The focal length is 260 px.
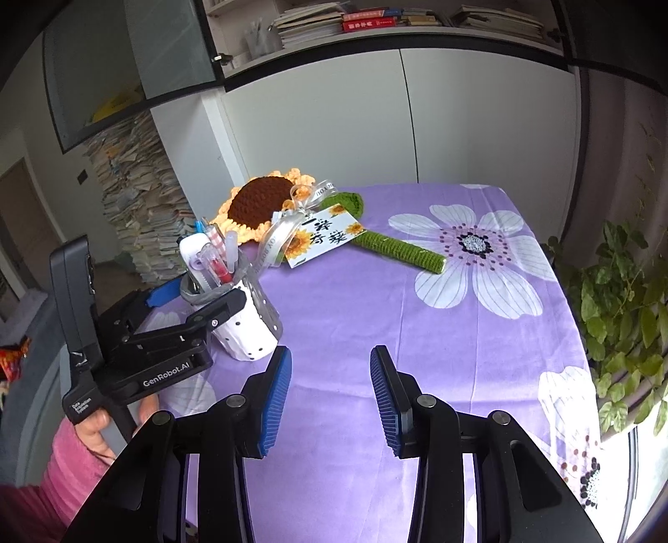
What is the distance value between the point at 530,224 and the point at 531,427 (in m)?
0.759

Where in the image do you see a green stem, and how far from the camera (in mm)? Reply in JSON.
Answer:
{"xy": [393, 246], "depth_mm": 306}

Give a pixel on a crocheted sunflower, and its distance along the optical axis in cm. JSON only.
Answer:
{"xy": [267, 200], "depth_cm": 39.8}

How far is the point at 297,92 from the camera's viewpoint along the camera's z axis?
53.7 centimetres

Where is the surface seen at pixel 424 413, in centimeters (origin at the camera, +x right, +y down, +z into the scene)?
(3.0, 4.1, 7.2)

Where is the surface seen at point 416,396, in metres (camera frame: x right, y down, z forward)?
(0.030, 0.039, 0.081)

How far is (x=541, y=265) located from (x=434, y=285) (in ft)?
0.525

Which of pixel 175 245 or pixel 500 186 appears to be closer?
pixel 500 186

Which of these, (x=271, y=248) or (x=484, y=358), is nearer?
(x=484, y=358)

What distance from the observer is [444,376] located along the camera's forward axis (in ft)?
0.641

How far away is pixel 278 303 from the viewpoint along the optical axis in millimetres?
307

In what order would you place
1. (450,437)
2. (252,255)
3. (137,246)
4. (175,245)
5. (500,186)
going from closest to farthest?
1. (450,437)
2. (252,255)
3. (500,186)
4. (175,245)
5. (137,246)

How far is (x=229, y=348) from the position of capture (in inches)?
9.50

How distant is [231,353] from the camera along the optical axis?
9.83 inches

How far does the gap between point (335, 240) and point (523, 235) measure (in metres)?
0.278

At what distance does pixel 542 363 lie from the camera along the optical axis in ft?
0.560

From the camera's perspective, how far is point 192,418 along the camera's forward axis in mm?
71

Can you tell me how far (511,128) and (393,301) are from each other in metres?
0.623

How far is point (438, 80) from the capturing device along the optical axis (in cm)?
43.9

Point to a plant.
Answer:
(618, 317)

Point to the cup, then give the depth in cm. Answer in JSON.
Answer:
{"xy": [246, 326], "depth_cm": 22.6}
